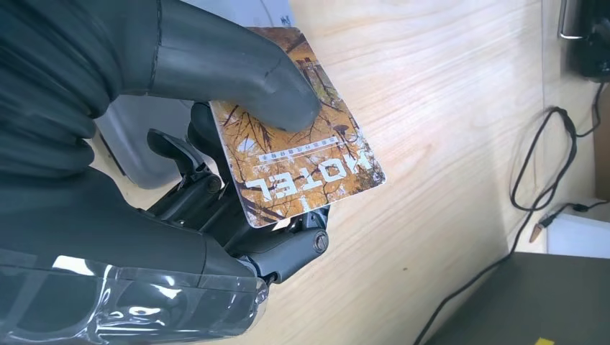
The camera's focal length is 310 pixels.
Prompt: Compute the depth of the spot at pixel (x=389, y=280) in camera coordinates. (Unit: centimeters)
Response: about 32.8 cm

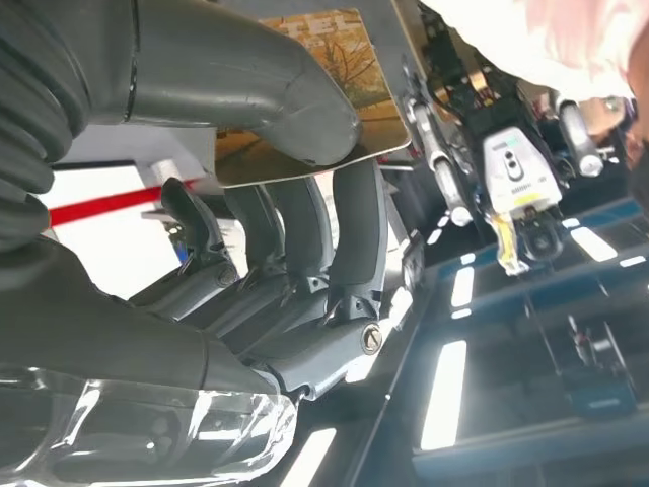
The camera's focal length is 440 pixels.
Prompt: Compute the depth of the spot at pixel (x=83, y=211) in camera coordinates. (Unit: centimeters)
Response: about 111.8 cm

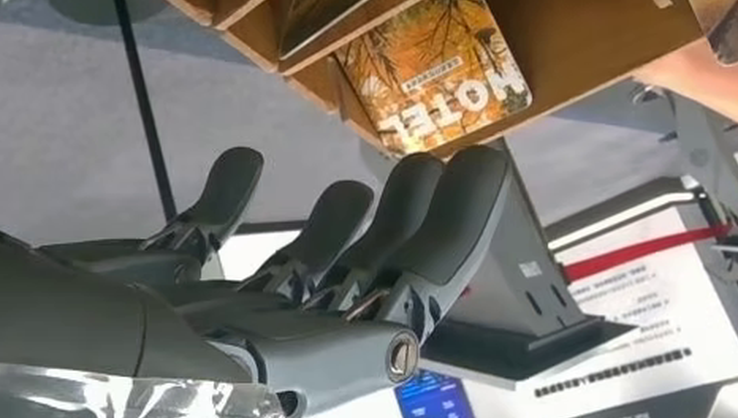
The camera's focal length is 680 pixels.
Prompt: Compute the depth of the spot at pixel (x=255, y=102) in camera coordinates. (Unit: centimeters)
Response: about 207.7 cm

